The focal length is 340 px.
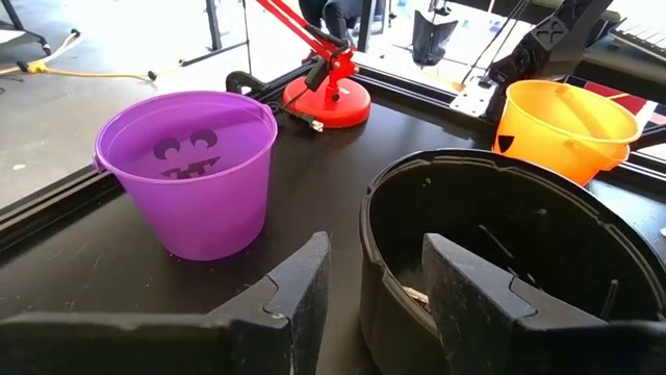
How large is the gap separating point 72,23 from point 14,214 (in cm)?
363.7

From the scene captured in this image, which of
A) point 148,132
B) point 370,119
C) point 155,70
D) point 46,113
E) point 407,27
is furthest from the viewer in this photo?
point 407,27

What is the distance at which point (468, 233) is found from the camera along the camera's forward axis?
0.30 meters

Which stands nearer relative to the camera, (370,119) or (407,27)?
(370,119)

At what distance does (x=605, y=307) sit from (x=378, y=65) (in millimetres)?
599

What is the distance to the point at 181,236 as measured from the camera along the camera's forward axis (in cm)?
29.7

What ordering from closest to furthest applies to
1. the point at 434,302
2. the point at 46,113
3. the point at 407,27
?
the point at 434,302
the point at 46,113
the point at 407,27

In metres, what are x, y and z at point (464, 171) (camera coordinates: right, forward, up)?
(0.103, 0.270, 0.016)

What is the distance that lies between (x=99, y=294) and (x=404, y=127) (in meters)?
0.45

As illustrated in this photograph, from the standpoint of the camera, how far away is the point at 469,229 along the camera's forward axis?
0.30 m

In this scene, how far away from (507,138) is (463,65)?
3016 millimetres

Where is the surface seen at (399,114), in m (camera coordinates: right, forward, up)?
(0.108, 0.578, 0.132)

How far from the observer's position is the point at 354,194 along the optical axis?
42.0 cm

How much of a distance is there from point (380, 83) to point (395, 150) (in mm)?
195

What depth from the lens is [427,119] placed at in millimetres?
574

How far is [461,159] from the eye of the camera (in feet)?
0.88

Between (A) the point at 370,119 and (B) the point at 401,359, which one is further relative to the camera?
(A) the point at 370,119

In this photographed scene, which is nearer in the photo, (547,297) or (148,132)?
(547,297)

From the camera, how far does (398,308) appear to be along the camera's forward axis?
0.17m

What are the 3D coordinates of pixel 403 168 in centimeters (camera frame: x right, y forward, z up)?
(5.0, 25.0, 1.7)

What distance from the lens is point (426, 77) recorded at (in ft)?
2.20

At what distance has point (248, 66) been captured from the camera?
2.53m

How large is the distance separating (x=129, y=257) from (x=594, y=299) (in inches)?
15.38
